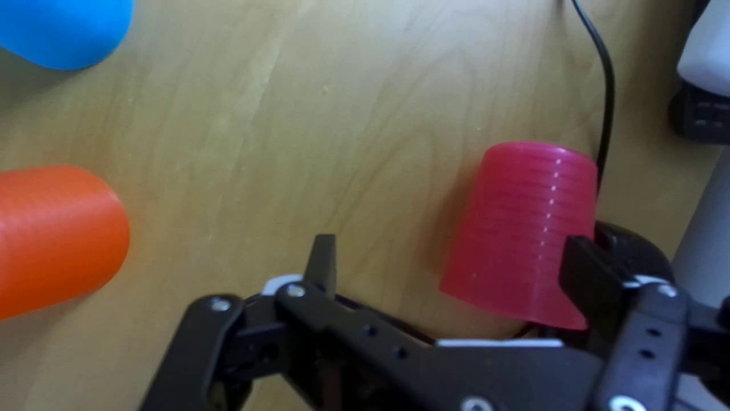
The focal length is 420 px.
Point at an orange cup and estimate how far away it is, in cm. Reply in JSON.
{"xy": [64, 224], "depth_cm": 19.3}
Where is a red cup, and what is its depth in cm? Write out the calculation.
Location: (531, 206)
Edges: (510, 316), (550, 144)
Apparent size = sqrt((550 - 510)**2 + (316 - 144)**2) = 177 px
Physical size ~ 8.1 cm
Depth = focal length * physical size / apparent size = 420 * 8.1 / 177 = 19.2 cm
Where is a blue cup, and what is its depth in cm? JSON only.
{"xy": [61, 33], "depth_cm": 20.0}
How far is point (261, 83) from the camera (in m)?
0.241
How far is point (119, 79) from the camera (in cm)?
23.4
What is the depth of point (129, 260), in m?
0.243
